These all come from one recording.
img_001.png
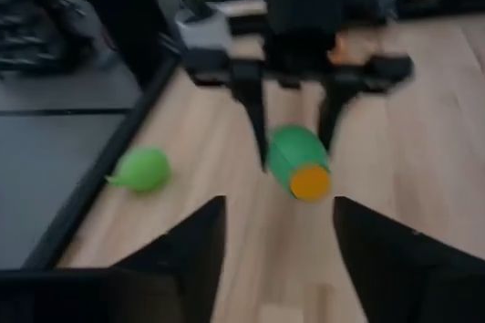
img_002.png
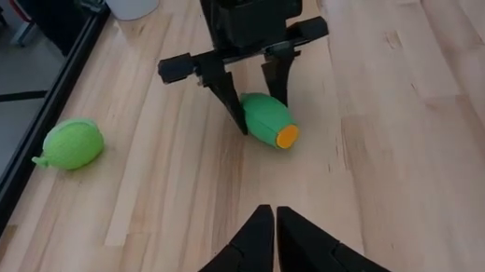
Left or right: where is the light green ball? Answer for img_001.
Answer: left
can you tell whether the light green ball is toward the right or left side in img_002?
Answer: left
